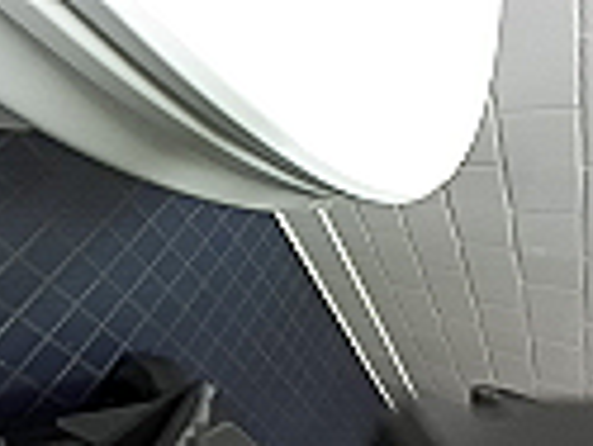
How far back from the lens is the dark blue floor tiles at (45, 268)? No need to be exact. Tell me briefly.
52cm or so.
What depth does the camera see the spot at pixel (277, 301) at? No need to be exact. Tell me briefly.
Roughly 90cm.
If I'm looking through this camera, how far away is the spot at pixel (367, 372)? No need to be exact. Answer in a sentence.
It's 125cm away.
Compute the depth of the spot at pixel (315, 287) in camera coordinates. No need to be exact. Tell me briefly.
Close to 100cm.
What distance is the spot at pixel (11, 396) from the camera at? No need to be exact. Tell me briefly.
49cm or so.
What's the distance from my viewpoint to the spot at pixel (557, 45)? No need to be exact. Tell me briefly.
Somewhere near 42cm.
